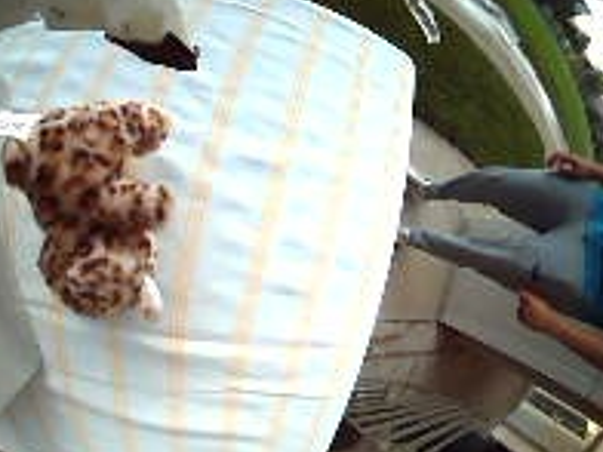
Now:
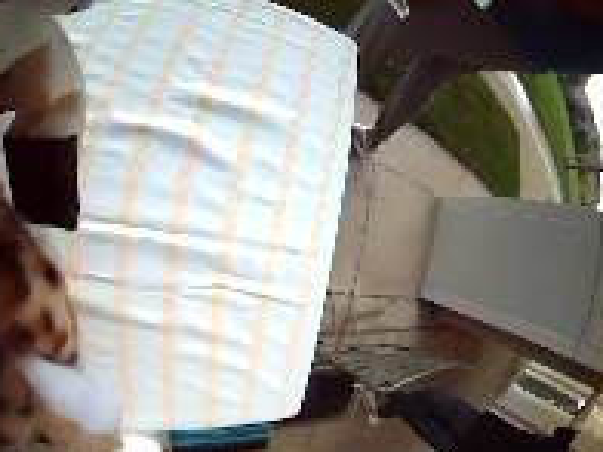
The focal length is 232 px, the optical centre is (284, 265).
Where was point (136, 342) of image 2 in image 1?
[144, 436]
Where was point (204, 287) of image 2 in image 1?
[216, 391]
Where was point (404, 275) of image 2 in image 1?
[426, 298]
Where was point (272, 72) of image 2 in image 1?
[307, 102]
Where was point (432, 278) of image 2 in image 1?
[453, 302]
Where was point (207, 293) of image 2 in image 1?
[219, 396]
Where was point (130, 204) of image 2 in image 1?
hidden
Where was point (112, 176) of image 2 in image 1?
hidden
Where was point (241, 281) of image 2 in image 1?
[259, 382]
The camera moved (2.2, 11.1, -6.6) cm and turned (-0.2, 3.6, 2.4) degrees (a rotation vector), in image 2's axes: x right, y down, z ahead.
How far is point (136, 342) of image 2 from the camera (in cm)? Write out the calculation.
Same point in image 1: (144, 436)
Lens distortion: too large to triangulate
Depth ≈ 26.6 cm
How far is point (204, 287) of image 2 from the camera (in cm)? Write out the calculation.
Same point in image 1: (216, 391)
Lens distortion: too large to triangulate
Depth ≈ 29.1 cm
